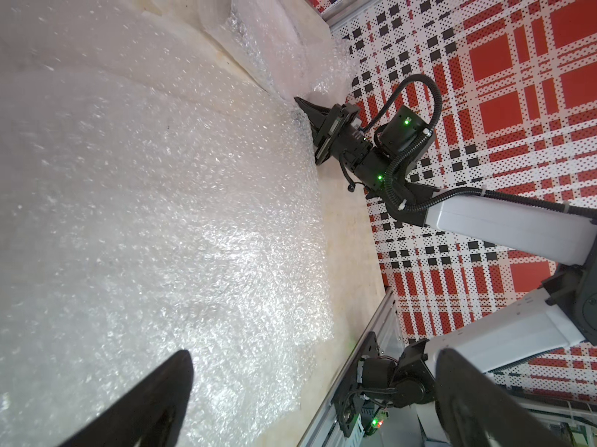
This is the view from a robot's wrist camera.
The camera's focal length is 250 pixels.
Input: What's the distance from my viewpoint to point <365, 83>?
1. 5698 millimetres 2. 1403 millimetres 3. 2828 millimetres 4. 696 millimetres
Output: 4
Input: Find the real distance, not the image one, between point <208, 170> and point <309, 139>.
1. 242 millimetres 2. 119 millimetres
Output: 1
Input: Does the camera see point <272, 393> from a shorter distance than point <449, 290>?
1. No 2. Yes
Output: 2
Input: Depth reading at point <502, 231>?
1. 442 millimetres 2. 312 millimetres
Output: 2
